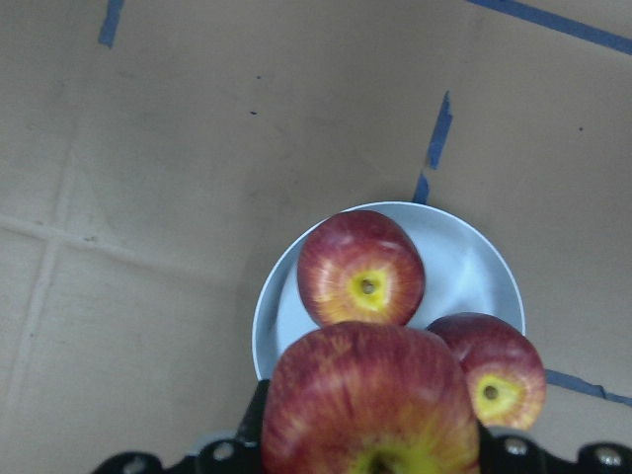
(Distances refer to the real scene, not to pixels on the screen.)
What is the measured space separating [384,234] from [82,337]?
22.3 cm

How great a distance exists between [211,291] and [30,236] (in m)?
0.129

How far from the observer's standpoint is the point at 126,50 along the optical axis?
0.995ft

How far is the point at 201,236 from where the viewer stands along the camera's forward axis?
0.314 m

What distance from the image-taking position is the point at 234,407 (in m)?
0.323

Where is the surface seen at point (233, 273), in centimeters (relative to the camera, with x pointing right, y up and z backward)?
(-6.1, -2.7, -31.6)

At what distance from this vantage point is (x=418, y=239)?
0.308 meters

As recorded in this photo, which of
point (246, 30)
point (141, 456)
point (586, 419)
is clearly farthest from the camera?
point (586, 419)

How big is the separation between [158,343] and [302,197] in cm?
14.3

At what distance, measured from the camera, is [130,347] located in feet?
1.044

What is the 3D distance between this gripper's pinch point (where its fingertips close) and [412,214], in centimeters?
16.2

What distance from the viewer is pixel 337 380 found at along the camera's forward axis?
0.375 feet

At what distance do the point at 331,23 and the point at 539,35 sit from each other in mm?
142

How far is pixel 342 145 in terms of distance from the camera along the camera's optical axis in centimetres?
31.1

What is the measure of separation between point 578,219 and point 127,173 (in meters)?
0.312

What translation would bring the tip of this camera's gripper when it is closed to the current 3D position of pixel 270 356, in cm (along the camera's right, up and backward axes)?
(-4.7, -2.4, -15.4)

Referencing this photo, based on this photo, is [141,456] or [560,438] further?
[560,438]

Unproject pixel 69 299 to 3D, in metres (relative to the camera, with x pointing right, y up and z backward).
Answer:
(-0.175, -0.046, -0.315)

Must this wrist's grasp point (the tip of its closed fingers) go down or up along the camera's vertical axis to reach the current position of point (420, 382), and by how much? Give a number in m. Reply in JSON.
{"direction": "up", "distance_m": 0.023}

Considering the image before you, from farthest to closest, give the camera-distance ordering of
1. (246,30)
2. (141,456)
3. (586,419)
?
(586,419) > (246,30) > (141,456)

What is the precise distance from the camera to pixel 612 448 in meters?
0.105

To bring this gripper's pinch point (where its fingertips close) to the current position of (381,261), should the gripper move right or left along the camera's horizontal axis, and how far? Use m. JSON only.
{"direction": "right", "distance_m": 0.021}

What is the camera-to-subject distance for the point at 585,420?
0.329 meters

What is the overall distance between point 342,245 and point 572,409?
0.736 feet

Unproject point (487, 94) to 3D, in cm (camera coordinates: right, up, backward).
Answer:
(11.3, 9.5, -31.1)

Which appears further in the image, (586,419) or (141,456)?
(586,419)

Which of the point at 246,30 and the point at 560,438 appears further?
the point at 560,438
